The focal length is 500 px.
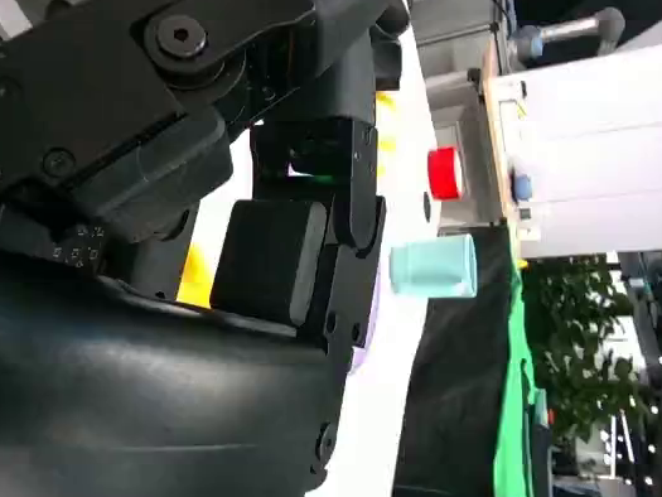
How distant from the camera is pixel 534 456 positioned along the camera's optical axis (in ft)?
4.357

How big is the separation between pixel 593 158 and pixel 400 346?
1.951 m

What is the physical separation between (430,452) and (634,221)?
1.936 m

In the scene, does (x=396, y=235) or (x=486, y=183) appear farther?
(x=486, y=183)

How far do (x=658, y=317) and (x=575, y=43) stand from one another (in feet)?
11.752

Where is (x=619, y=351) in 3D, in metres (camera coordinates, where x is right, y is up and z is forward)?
(2.518, -0.898, 4.258)

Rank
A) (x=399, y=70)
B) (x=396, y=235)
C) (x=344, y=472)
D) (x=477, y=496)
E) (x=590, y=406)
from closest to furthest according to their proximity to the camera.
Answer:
(x=399, y=70), (x=344, y=472), (x=396, y=235), (x=477, y=496), (x=590, y=406)

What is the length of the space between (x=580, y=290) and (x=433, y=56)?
111.36 inches

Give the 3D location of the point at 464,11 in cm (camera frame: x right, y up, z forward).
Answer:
(54.3, 96.4, 198.9)

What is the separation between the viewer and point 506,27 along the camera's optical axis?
2073 mm

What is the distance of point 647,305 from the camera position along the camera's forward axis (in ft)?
15.251

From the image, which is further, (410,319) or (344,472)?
(410,319)

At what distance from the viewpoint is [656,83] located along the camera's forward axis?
1.944 metres

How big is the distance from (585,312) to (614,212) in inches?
78.75

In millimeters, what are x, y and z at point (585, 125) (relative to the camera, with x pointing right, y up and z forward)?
(1095, 530, 2099)

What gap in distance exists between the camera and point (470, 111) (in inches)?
79.42

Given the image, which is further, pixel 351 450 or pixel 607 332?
pixel 607 332

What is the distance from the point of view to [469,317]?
1108 millimetres

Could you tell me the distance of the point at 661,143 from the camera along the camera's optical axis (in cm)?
207.3

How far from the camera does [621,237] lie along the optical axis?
2385 millimetres

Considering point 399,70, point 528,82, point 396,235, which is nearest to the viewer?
point 399,70

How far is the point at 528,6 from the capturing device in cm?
231.6

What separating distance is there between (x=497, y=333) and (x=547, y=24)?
1.794 meters
